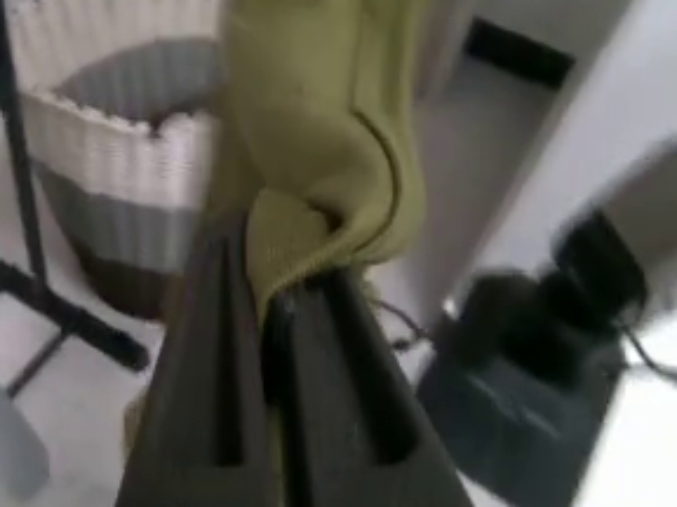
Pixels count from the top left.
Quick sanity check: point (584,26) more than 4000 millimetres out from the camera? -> nope
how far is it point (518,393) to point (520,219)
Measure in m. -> 0.42 metres
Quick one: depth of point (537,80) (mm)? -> 1733 millimetres
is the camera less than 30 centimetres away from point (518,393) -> nope
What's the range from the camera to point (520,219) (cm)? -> 107 centimetres
